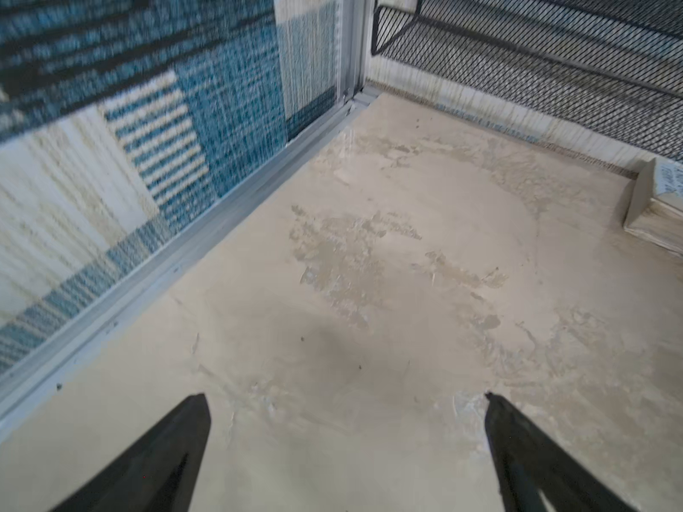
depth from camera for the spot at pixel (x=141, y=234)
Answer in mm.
295

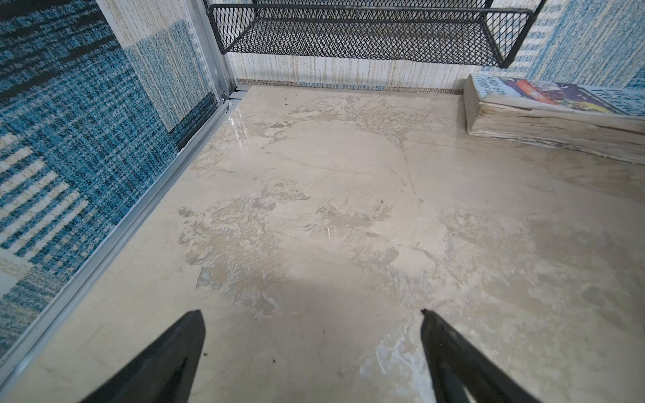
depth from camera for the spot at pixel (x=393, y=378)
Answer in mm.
139

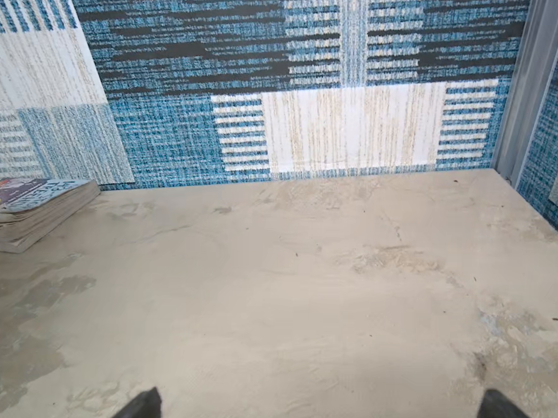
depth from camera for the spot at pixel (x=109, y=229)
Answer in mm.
411

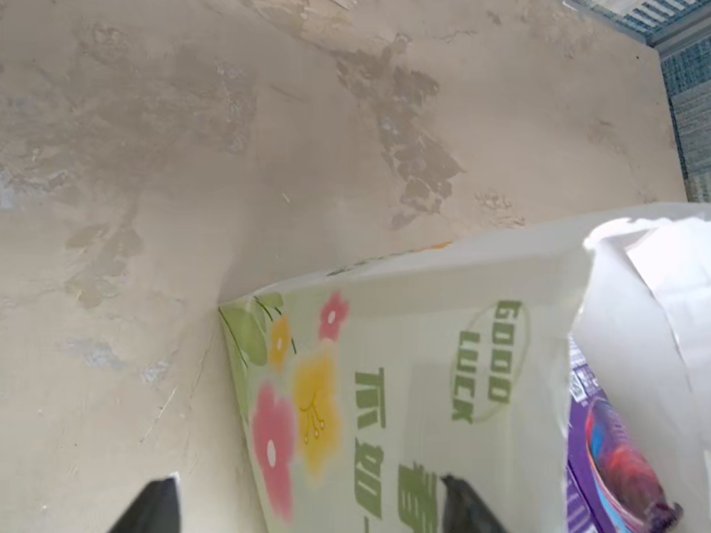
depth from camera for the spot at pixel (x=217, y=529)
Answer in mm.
324

